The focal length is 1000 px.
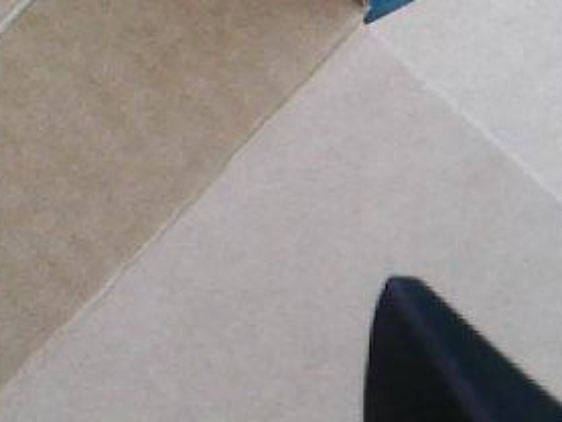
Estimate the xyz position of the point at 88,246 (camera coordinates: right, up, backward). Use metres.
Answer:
(-0.062, -0.012, -0.322)

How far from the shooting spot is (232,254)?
315mm

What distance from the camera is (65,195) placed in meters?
0.324

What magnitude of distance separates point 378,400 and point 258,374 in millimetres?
194

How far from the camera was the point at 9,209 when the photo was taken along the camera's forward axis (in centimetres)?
32.7

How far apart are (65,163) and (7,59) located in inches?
1.68

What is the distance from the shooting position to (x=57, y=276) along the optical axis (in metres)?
0.323

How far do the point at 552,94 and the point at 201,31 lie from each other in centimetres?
10.8

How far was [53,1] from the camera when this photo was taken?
0.329m

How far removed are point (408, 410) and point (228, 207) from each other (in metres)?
0.210

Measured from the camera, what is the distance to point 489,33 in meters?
0.307

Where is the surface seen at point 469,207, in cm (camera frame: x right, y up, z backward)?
(5.5, 0.1, -30.5)

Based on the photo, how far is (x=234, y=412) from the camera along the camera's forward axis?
31.2 cm

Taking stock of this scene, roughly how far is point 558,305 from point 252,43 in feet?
0.386

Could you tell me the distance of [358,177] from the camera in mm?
311

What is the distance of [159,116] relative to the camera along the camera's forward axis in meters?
0.321

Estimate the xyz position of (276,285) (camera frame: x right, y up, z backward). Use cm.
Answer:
(-0.1, -2.2, -31.2)
